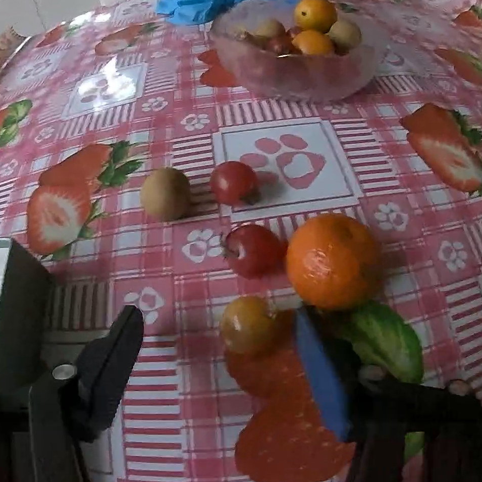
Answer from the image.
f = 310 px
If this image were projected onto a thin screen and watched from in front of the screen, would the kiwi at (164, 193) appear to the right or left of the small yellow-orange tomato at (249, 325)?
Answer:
Left
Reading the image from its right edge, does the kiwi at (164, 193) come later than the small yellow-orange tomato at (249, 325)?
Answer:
Yes
